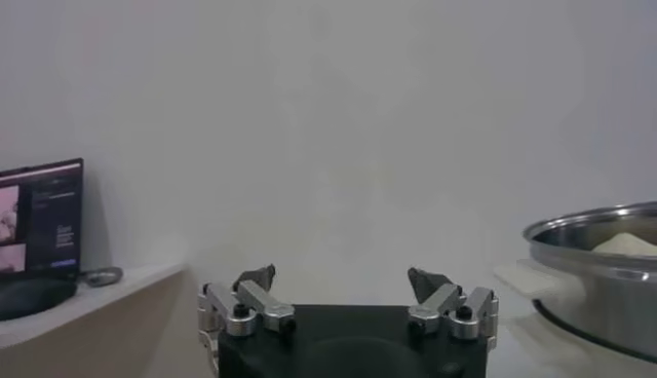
Pixel (5, 278) is at a depth of sixty-nine centimetres.
distance from pixel (626, 267) to pixel (471, 218) is roughly forty-one centimetres
Of pixel (635, 97) and pixel (630, 240), the more remote from the camera is pixel (635, 97).
Of pixel (471, 78) and pixel (626, 267), the one in front from the camera's view is pixel (626, 267).
